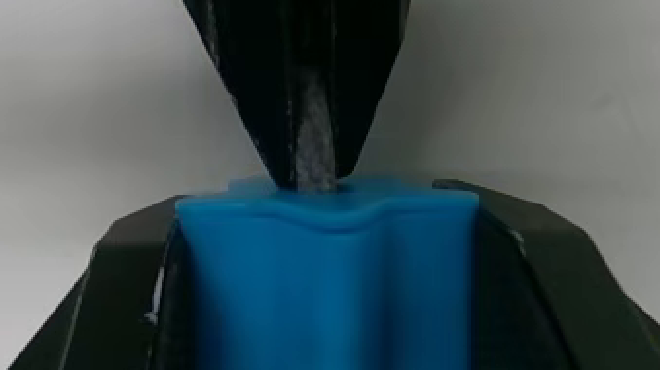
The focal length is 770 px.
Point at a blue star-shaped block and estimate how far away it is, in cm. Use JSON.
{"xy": [328, 322], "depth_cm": 7.6}
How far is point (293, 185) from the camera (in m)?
0.088
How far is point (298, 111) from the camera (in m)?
0.085
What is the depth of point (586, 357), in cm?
6.2
